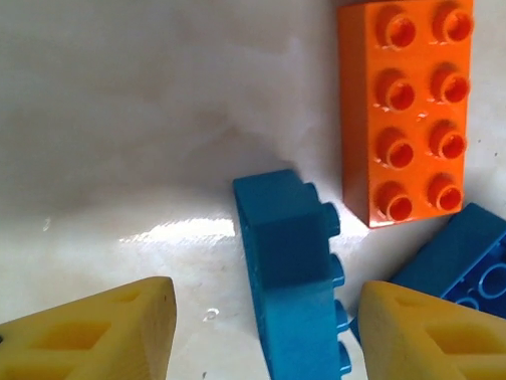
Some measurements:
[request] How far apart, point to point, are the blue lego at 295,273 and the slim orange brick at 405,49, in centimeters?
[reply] 6.2 centimeters
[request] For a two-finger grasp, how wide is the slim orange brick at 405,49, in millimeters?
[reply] 35 millimeters
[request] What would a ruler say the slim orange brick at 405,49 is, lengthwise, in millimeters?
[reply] 60 millimeters
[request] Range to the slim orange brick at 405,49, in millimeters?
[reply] 99 millimeters
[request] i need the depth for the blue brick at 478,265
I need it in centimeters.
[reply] 13.0 centimeters
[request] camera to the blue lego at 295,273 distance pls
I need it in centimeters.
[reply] 9.8 centimeters
